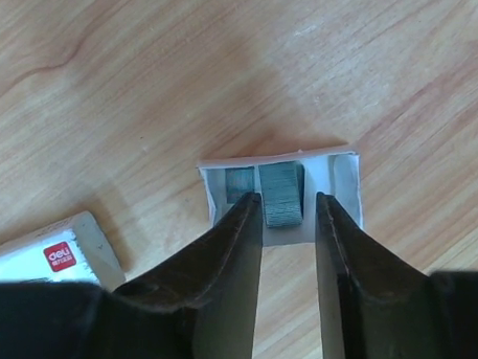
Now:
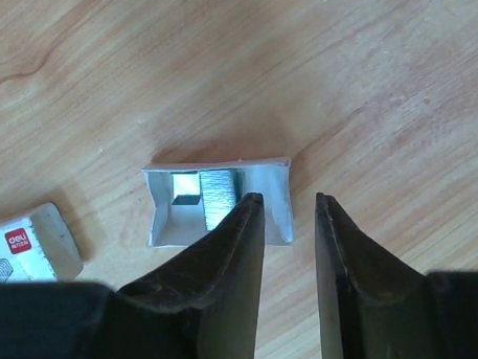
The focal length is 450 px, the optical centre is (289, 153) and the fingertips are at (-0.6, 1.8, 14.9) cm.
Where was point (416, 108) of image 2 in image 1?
out of view
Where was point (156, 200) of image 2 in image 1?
[214, 199]
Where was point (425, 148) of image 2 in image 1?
out of view
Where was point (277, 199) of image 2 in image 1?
[345, 189]
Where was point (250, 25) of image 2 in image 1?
[309, 4]
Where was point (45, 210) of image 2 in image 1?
[80, 220]
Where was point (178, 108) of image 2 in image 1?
[230, 98]
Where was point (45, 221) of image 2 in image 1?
[81, 232]
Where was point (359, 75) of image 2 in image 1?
[422, 55]
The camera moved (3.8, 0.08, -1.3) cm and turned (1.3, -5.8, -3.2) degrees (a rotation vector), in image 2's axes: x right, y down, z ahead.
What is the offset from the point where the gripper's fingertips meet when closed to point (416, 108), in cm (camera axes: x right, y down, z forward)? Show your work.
Match in image 1: out of view, so can't triangulate
Estimated depth ≈ 16.7 cm
Right of the camera = (x - centre x) × depth / focal length = (416 - 289) × 16.7 / 450 = 4.7 cm
Down from the camera = (y - centre y) × depth / focal length = (108 - 153) × 16.7 / 450 = -1.7 cm
From the fingertips = (right, down, depth) - fingertips = (4.7, -1.7, 16.7) - (-0.6, 1.8, 14.9) = (5.3, -3.5, 1.8) cm
Is that point where the fingertips would close? no
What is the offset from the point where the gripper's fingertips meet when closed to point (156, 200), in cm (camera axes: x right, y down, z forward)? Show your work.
Match in image 1: (214, 199)
Lens distortion: small
Without the rotation = (214, 199) rotated by (-1.3, 5.8, 3.2) degrees = (257, 206)
Shift in x = 257 - 156 = 101 px
Pixels from centre = 257 - 289 = -32 px
Depth = (focal length × move right - pixels from centre × move ahead) / shift = (450 × 3.8 - (-32) × (-1.3)) / 101 = (1710 - 41.6) / 101 = 1668.4 / 101 = 16.5 cm
Right of the camera = (x - centre x) × depth / focal length = (156 - 289) × 16.5 / 450 = -4.9 cm
Down from the camera = (y - centre y) × depth / focal length = (200 - 153) × 16.5 / 450 = 1.7 cm
From the fingertips = (right, down, depth) - fingertips = (-4.9, 1.7, 16.5) - (-0.6, 1.8, 14.9) = (-4.3, -0.1, 1.6) cm
Is that point where the fingertips would close? maybe
